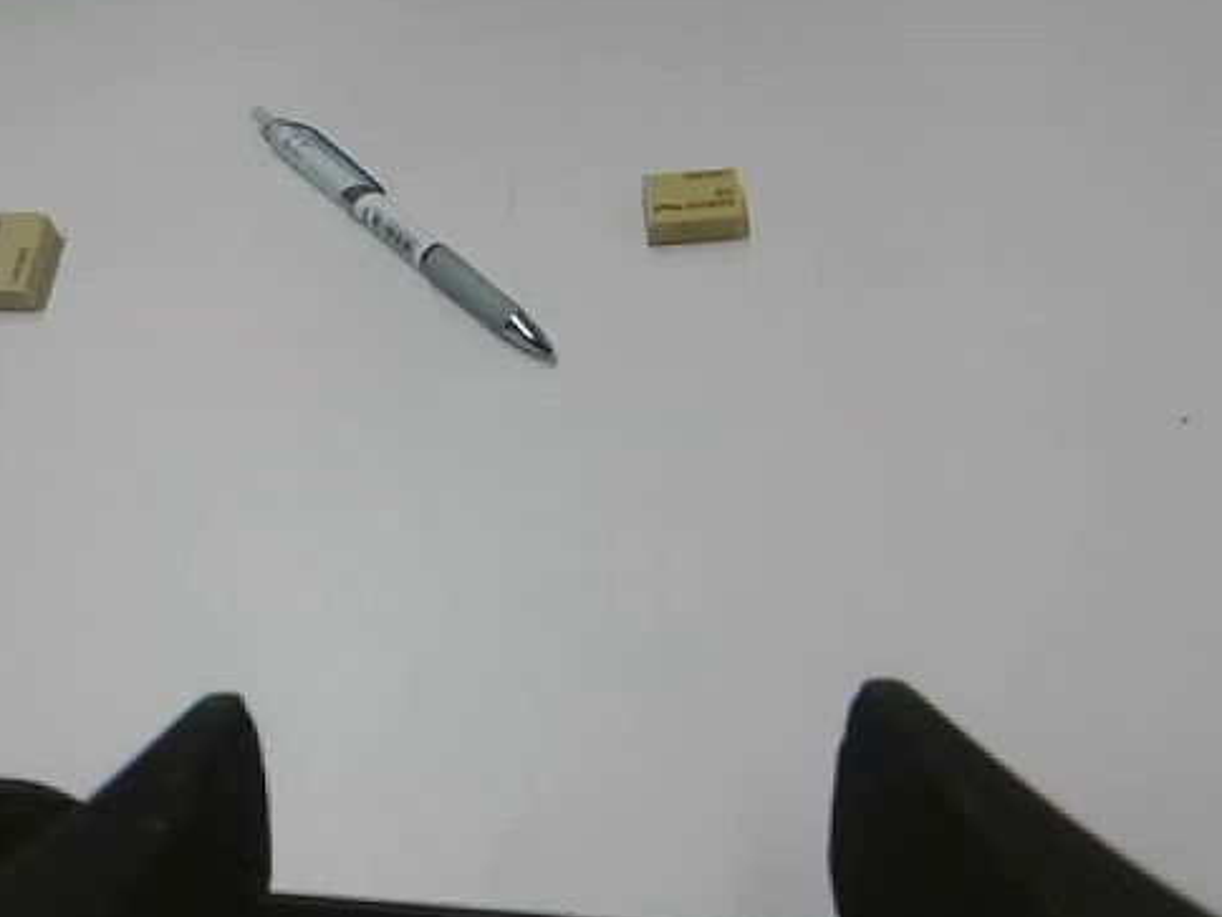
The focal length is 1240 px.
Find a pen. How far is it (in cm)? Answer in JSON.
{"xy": [304, 147], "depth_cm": 42.7}
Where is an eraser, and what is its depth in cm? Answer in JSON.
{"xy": [18, 248], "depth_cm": 40.9}
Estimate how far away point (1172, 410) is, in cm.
37.5
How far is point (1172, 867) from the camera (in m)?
0.316
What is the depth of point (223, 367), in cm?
39.7
